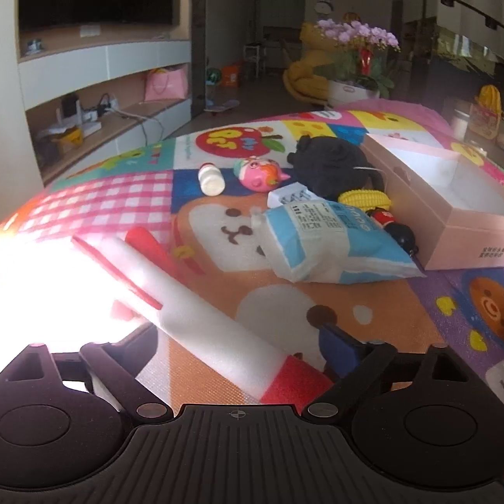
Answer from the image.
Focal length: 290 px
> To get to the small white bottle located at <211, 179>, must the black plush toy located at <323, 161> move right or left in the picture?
Left
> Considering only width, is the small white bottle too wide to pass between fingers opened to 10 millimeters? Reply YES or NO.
YES
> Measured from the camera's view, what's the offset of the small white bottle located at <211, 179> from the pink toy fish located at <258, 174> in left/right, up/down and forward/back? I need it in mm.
Left 50 millimeters; down 5 millimeters; forward 1 millimeter
